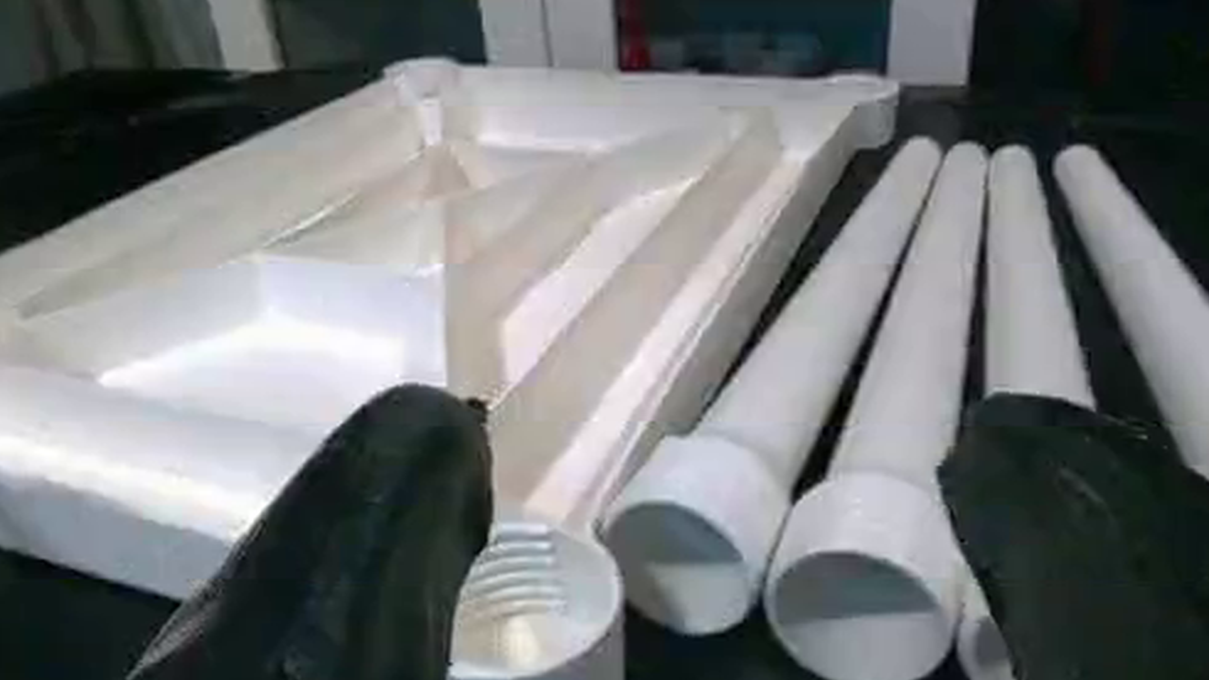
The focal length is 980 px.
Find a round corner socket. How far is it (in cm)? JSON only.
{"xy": [690, 530], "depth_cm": 29.0}
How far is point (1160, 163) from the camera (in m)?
0.64
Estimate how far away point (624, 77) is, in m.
0.72
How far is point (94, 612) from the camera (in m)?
0.30
